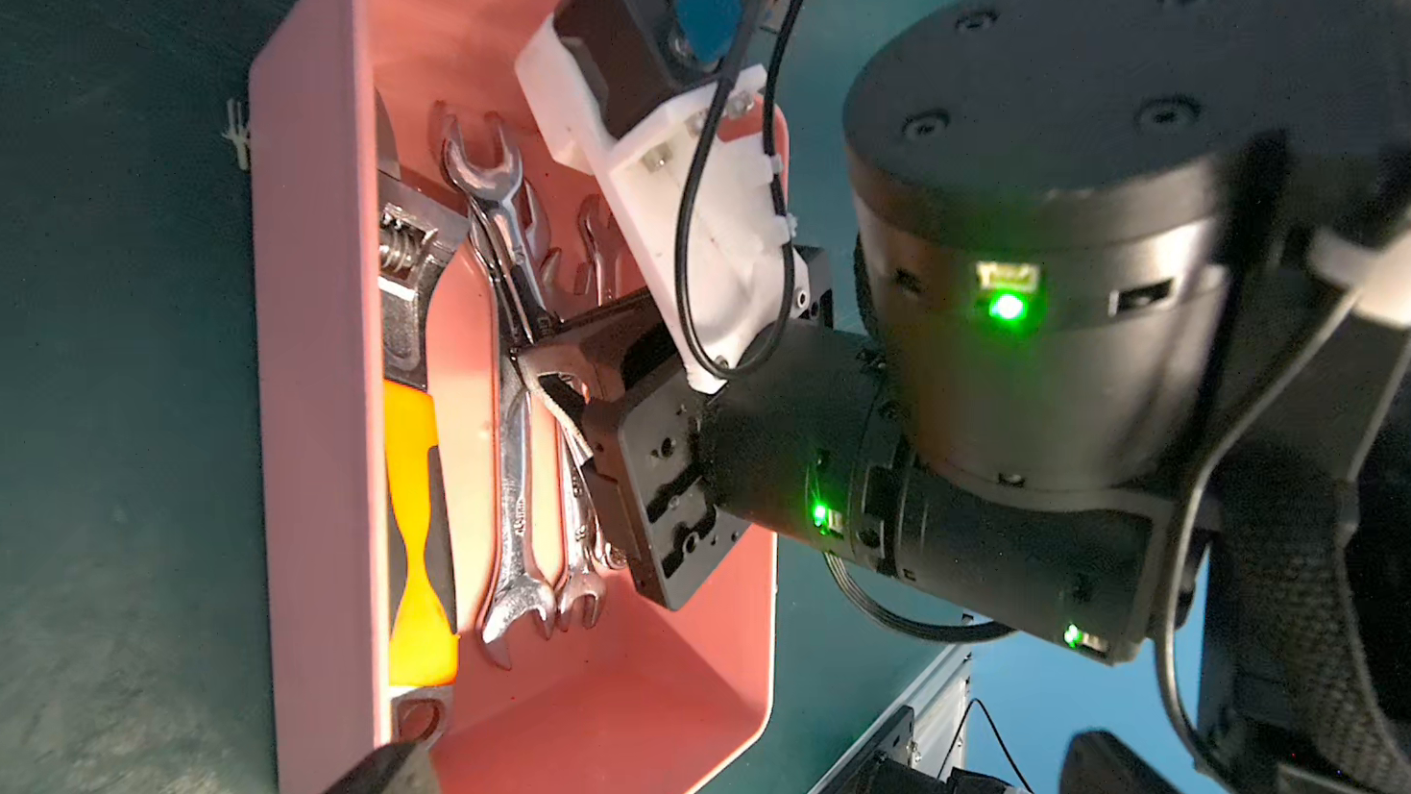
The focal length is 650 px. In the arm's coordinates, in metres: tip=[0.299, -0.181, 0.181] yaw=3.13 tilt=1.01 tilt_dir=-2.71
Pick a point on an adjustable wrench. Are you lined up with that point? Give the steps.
Adjustable wrench: at (408, 451)
Where the gripper would land if lowered straight down: (290, 501)
Gap right in the image ~ 0.027 m
Gap up in the image ~ 0.011 m
Image right, in the arm's axes = (cos(yaw), sin(yaw)) = (cos(3.13), sin(3.13)) = (-1.000, 0.012)
Image up, in the arm's axes = (-sin(yaw), cos(yaw)) = (-0.012, -1.000)
Move = gap right * image right + gap up * image up = 0.027 * (-1.000, 0.012) + 0.011 * (-0.012, -1.000) = (-0.027, -0.011) m
Goal = tip + move = (0.299, -0.181) + (-0.027, -0.011) = (0.272, -0.192) m
Length of the move = sqrt((-0.027)**2 + (-0.011)**2) = 0.029 m
Lined up (within 0.02 m)? 0.029 >= 0.02, so no
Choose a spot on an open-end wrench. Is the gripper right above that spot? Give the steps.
Open-end wrench: at (500, 224)
Where the gripper would land if lowered straight down: (290, 501)
Gap right in the image ~ 0.065 m
Gap up in the image ~ 0.079 m
Image right, in the arm's axes = (cos(yaw), sin(yaw)) = (cos(3.13), sin(3.13)) = (-1.000, 0.012)
Image up, in the arm's axes = (-sin(yaw), cos(yaw)) = (-0.012, -1.000)
Move = gap right * image right + gap up * image up = 0.065 * (-1.000, 0.012) + 0.079 * (-0.012, -1.000) = (-0.066, -0.078) m
Goal = tip + move = (0.299, -0.181) + (-0.066, -0.078) = (0.233, -0.259) m
Length of the move = sqrt((-0.066)**2 + (-0.078)**2) = 0.102 m
Lined up (within 0.02 m)? 0.102 >= 0.02, so no
